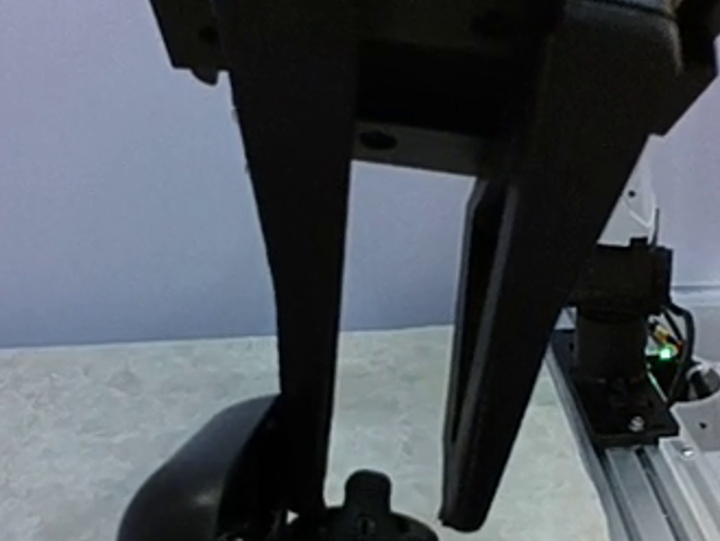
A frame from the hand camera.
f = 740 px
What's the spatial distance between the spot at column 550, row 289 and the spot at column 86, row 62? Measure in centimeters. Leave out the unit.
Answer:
76.0
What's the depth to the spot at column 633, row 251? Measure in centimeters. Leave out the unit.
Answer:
52.3
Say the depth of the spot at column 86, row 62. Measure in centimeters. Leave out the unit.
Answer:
74.9
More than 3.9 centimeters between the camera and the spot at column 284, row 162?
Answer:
yep
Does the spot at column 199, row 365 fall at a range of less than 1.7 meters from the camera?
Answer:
yep
